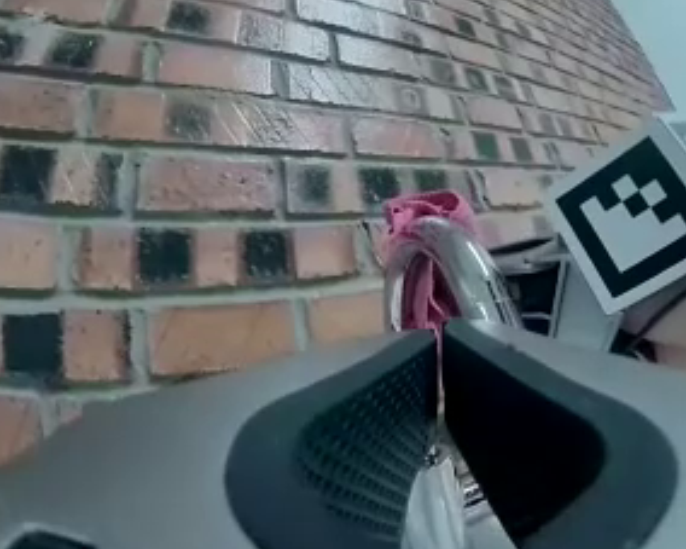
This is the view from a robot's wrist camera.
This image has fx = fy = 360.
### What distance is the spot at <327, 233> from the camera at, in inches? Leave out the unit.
13.2

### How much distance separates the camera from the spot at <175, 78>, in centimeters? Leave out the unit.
29.9

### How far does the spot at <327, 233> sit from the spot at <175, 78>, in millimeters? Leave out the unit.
201

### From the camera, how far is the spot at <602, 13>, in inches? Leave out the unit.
33.0

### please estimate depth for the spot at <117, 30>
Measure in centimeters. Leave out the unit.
28.0

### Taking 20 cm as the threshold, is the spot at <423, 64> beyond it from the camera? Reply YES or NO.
YES

